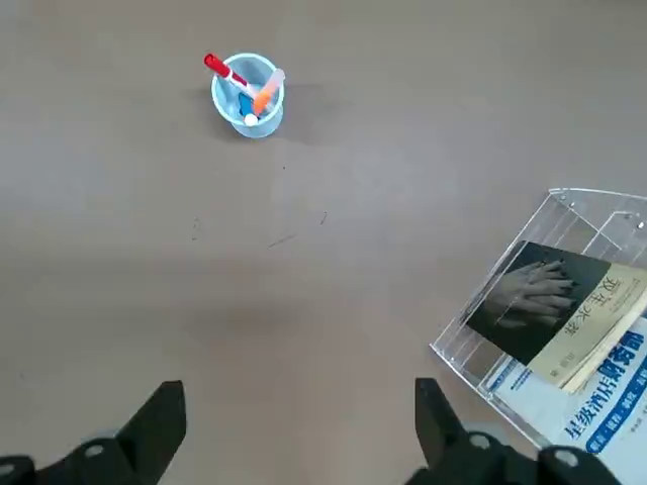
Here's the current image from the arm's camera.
the book at pixel (x=556, y=308) side relative to gripper (left/right) ... Right.
fingertip plane to the book at pixel (x=556, y=308) ... 0.33 metres.
